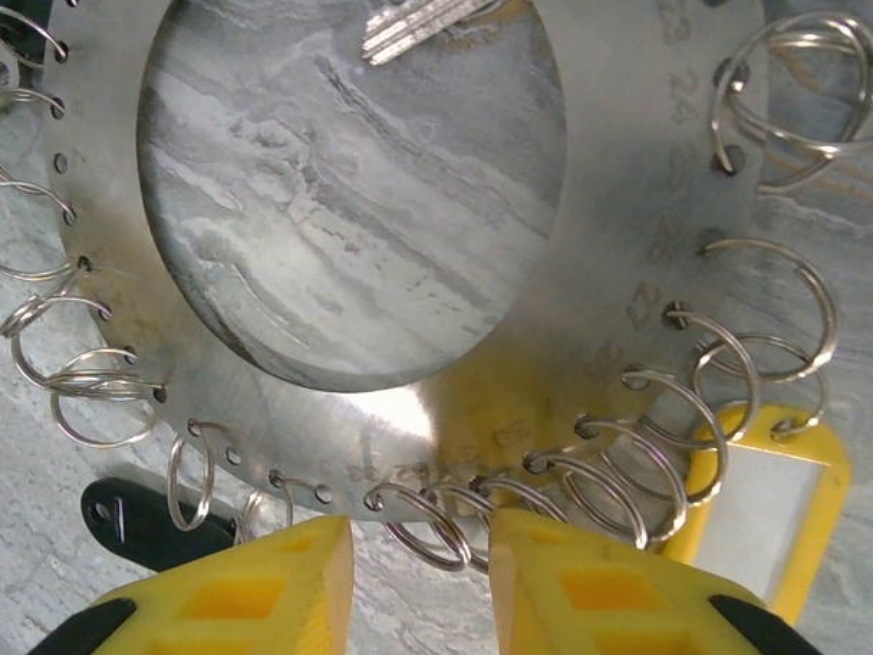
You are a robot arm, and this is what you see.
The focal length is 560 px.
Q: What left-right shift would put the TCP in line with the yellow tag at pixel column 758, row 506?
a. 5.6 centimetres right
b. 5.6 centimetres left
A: a. 5.6 centimetres right
